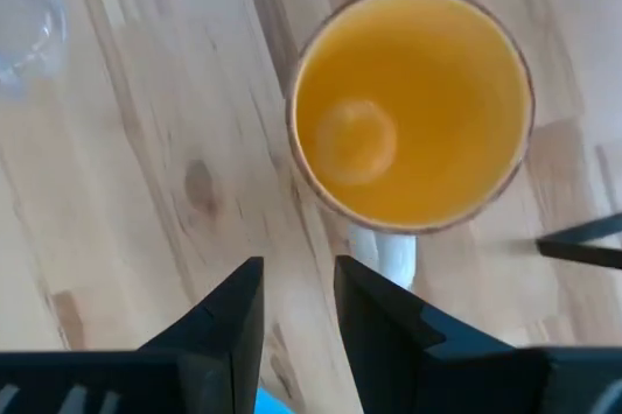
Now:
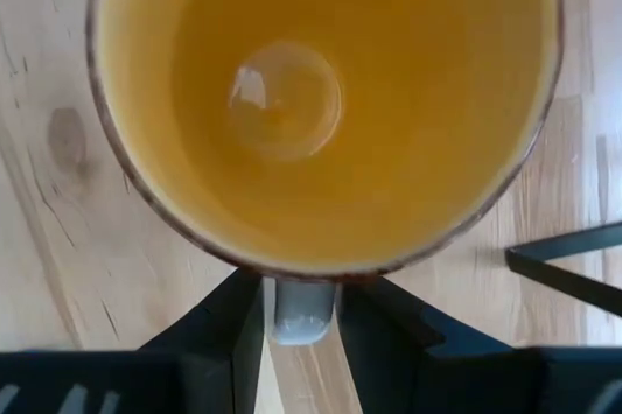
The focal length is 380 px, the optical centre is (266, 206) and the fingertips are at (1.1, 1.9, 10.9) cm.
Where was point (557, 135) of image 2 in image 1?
[562, 147]
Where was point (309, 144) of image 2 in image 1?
[377, 169]
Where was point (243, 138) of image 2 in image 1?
[329, 170]
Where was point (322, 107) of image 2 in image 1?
[383, 143]
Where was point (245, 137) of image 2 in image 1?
[328, 168]
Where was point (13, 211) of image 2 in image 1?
[160, 238]
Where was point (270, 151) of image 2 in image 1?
[345, 177]
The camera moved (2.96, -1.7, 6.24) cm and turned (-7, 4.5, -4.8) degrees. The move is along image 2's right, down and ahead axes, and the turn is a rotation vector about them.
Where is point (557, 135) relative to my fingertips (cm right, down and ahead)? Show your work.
Match in image 1: (562, 147)
Lens distortion: small
With the camera's turn undone = (562, 147) rotated by (7, -4.5, 4.8) degrees = (528, 126)
Parallax in x = 528 − 557 = -29 px
Pixels from centre = 528 − 266 = 262 px
Depth = (focal length × move right − pixels from centre × move ahead) / parallax = (380 × 2.96 − 262 × 6.24) / (-29) = (1124.8 − 1634.88) / (-29) = -510.08 / (-29) = 17.6 cm
Right of the camera ≈ 13.7 cm
Down from the camera ≈ -3.3 cm
Offset = (right, down, depth) − fingertips = (13.7, -3.3, 17.6) − (1.1, 1.9, 10.9) = (12.6, -5.2, 6.7) cm
If I closed now, would that point be between the fingertips? no
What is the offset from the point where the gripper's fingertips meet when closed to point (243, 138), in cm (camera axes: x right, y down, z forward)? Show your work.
Match in image 1: (329, 170)
Lens distortion: small
With the camera's turn undone = (329, 170) rotated by (7, -4.5, 4.8) degrees = (304, 127)
Parallax in x = 304 − 243 = 61 px
Pixels from centre = 304 − 266 = 38 px
Depth = (focal length × move right − pixels from centre × move ahead) / parallax = (380 × 2.96 − 38 × 6.24) / 61 = (1124.8 − 237.12) / 61 = 887.68 / 61 = 14.6 cm
Right of the camera = (x − centre x) × depth / focal length = (243 − 266) × 14.6 / 380 = -0.9 cm
Down from the camera = (y − centre y) × depth / focal length = (138 − 206) × 14.6 / 380 = -2.6 cm
Offset = (right, down, depth) − fingertips = (-0.9, -2.6, 14.6) − (1.1, 1.9, 10.9) = (-2.0, -4.5, 3.7) cm
If I closed now, would that point be between the fingertips? no
